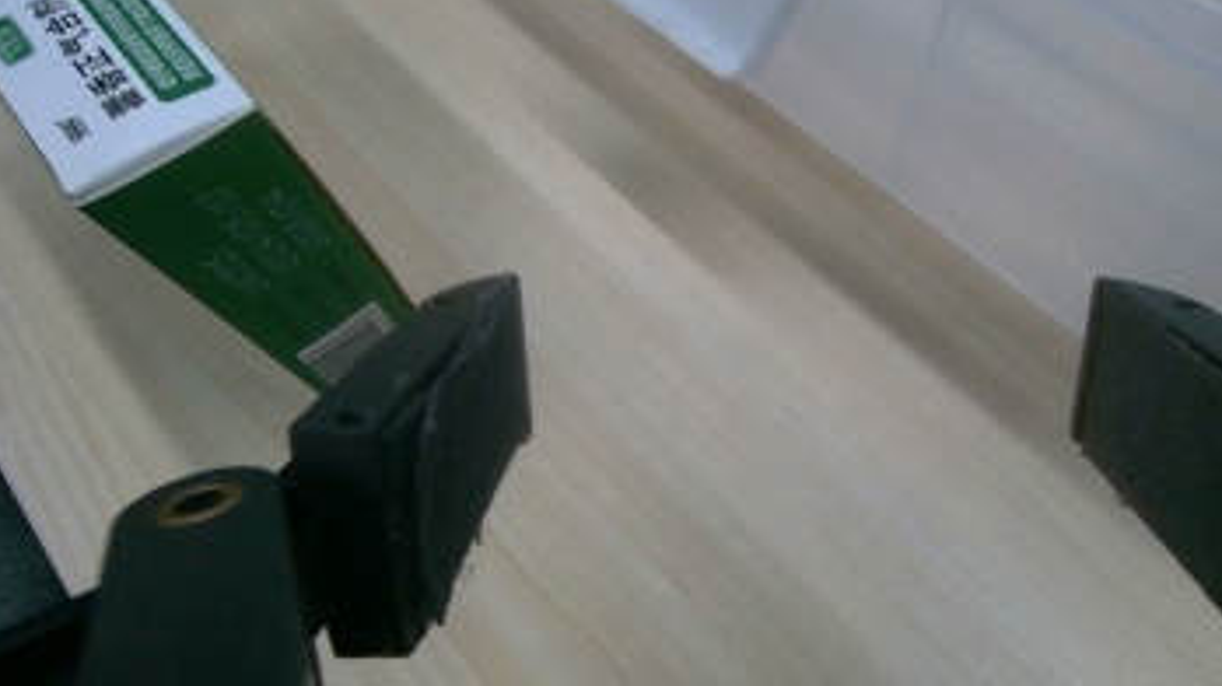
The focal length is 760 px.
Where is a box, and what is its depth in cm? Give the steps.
Pixel: (173, 162)
Edge pixels: (71, 195), (218, 65)
Size in the image = sqrt((218 - 71)^2 + (195 - 65)^2) = 196 px
Physical size: about 2.7 cm
Depth = focal length * physical size / size in the image = 760 * 2.7 / 196 = 10.5 cm
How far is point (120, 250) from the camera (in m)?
0.212
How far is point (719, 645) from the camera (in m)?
0.164
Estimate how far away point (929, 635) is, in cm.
16.7
